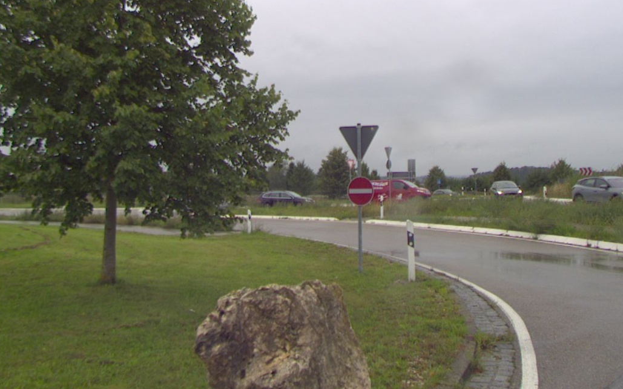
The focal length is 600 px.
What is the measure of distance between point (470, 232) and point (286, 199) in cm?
2095

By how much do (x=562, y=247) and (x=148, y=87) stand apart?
12700 mm

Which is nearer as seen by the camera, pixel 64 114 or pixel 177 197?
pixel 64 114

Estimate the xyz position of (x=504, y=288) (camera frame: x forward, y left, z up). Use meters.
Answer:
(10.02, -3.15, -1.47)

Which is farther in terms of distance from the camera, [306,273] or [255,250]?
[255,250]

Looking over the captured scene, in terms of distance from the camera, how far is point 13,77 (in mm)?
7240

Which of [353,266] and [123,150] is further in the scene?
[353,266]

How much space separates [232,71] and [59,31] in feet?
8.46

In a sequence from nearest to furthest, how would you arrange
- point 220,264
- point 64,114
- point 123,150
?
1. point 64,114
2. point 123,150
3. point 220,264

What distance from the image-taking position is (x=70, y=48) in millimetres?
7399

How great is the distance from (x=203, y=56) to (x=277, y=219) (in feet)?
82.0

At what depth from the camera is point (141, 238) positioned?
64.6 ft

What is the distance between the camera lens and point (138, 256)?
1382cm

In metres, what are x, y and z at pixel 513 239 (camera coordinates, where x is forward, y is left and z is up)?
(18.71, -6.17, -1.34)

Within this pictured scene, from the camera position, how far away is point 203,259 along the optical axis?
13830mm

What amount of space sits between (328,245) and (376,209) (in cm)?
1530

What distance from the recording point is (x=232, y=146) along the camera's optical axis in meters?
8.01

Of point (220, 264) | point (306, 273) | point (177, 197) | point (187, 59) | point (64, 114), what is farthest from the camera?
point (220, 264)

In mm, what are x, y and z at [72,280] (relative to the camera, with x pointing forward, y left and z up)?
(9345, 3757, -1300)

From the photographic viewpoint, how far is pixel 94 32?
7.55 meters

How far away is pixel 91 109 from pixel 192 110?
180 centimetres

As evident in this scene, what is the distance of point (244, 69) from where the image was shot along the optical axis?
9422mm

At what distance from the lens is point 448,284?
32.3 ft
